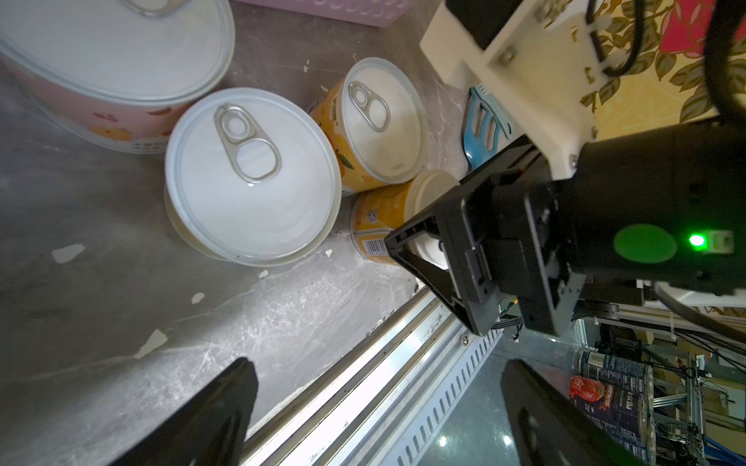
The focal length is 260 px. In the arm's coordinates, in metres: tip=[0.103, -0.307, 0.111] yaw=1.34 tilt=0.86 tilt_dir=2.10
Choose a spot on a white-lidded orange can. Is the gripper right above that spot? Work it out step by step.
White-lidded orange can: pixel (383, 218)
Going straight down, the gripper lands at: (273, 316)
Error right in the picture ≈ 0.060 m
Error up in the picture ≈ 0.062 m
Picture right, in the arm's axes = (cos(yaw), sin(yaw)) = (cos(1.34), sin(1.34)) = (0.229, 0.973)
Picture up, in the arm's axes = (-sin(yaw), cos(yaw)) = (-0.973, 0.229)
Move = error right × picture right + error up × picture up = 0.060 × (0.229, 0.973) + 0.062 × (-0.973, 0.229) = (-0.047, 0.073) m
Target = tip + move = (0.103, -0.307) + (-0.047, 0.073) = (0.056, -0.234) m
Length of the move = √((-0.047)² + 0.073²) = 0.087 m
Lined up (within 0.02 m)? 0.087 ≥ 0.02, so no
